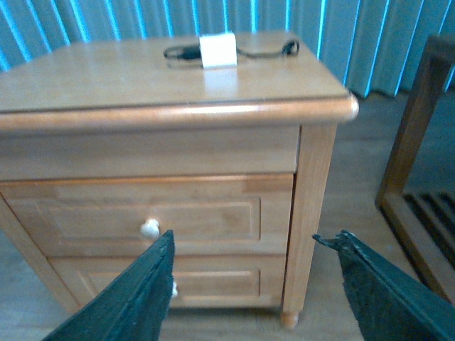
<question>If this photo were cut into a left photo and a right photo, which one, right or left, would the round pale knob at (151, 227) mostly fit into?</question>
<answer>left</answer>
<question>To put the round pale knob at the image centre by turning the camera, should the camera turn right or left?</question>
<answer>left</answer>
